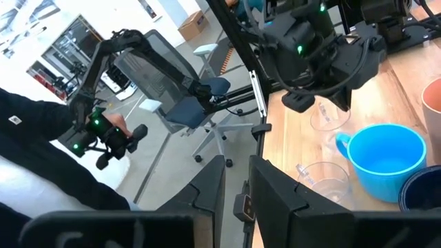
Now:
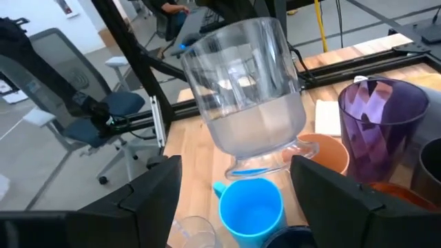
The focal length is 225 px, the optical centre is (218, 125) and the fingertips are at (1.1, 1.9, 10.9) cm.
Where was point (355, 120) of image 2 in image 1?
out of view
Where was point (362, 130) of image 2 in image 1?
out of view
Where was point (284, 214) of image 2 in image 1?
[425, 157]
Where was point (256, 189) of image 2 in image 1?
[389, 136]
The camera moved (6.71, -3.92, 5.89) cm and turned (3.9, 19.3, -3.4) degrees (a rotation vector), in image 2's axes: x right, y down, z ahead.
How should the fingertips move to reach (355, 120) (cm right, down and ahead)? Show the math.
Match in image 1: out of view, so can't triangulate
Depth ≈ 26.0 cm
Right of the camera ≈ 16.1 cm
Down from the camera ≈ -0.6 cm
From the fingertips = (right, down, depth) - fingertips = (16.1, -0.6, 26.0) - (1.1, 1.9, 10.9) = (15.0, -2.5, 15.1) cm
Between the fingers? no
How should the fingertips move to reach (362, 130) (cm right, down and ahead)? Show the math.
Match in image 1: out of view, so can't triangulate
Depth ≈ 26.3 cm
Right of the camera ≈ 17.0 cm
Down from the camera ≈ 0.6 cm
From the fingertips = (right, down, depth) - fingertips = (17.0, 0.6, 26.3) - (1.1, 1.9, 10.9) = (15.9, -1.3, 15.4) cm
Between the fingers? no
